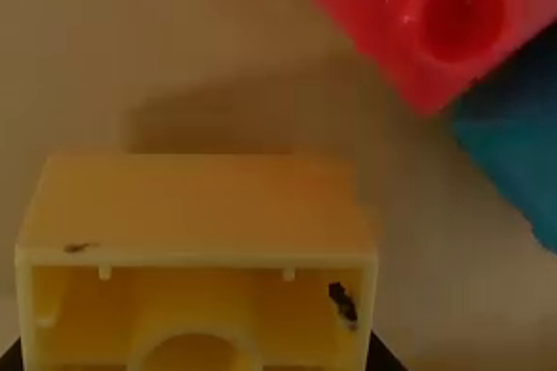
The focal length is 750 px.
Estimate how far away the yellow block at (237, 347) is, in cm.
6.9
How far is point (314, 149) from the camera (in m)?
0.090
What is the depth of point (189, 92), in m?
0.087
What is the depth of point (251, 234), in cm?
6.8
